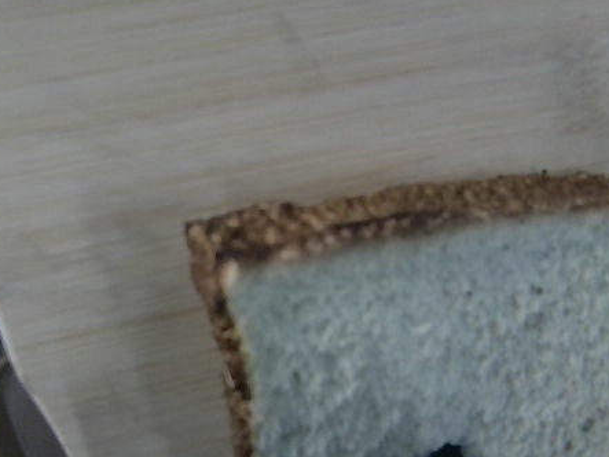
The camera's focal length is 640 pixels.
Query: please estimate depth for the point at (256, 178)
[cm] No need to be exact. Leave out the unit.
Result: 12
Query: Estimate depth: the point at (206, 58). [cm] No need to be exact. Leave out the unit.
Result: 11
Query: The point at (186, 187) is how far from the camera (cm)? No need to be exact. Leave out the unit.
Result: 12
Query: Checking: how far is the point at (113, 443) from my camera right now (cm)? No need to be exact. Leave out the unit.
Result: 13
